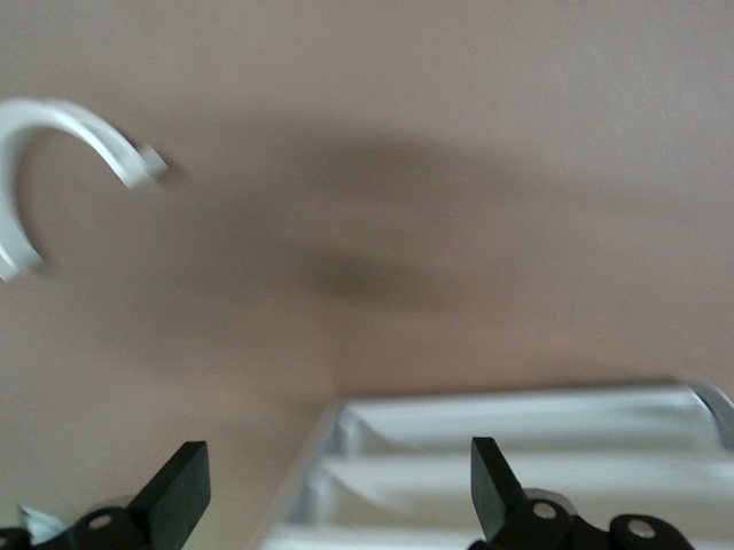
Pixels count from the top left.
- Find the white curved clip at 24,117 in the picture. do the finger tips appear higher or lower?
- Lower
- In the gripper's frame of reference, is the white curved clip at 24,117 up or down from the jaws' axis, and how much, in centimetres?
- Up by 17.3 centimetres
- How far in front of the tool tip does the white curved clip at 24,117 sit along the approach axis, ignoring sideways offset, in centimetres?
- 19.5 centimetres
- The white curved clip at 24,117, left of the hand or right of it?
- Left
